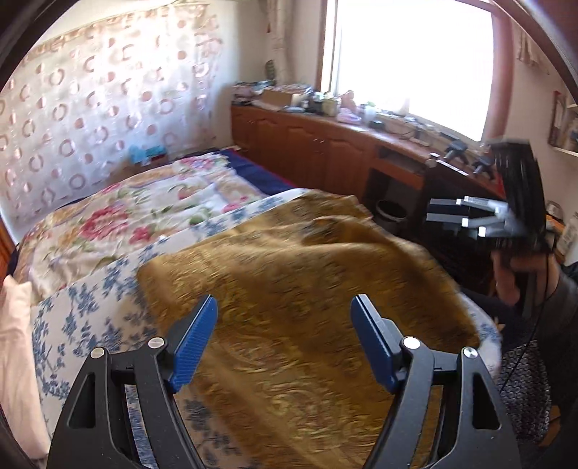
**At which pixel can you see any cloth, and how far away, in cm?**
(289,288), 19 centimeters

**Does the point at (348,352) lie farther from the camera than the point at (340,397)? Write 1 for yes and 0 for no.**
1

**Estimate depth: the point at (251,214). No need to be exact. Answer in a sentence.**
The point at (251,214) lies at roughly 36 centimeters from the camera.

